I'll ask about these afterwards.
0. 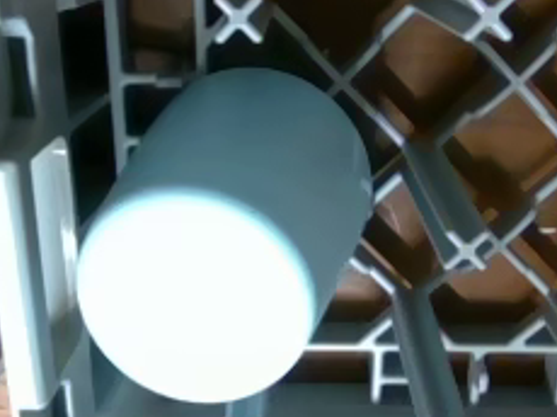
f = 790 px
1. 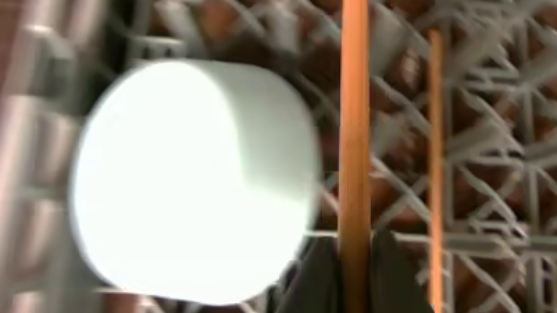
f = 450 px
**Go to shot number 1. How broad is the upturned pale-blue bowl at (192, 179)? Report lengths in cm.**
About 11.3 centimetres.

